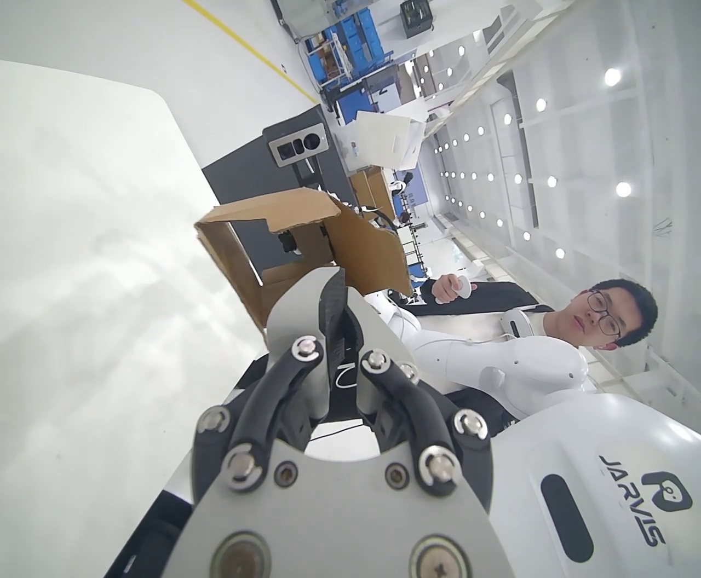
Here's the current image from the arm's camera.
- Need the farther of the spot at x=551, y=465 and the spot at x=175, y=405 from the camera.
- The spot at x=175, y=405.
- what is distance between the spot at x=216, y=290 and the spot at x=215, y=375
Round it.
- 17 centimeters.
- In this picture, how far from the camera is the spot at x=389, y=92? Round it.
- 599 centimeters.
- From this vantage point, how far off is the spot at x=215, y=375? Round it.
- 48 centimeters.
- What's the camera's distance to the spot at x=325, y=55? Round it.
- 518 centimeters.
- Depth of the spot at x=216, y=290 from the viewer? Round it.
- 54 centimeters.
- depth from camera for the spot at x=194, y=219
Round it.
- 54 centimeters.
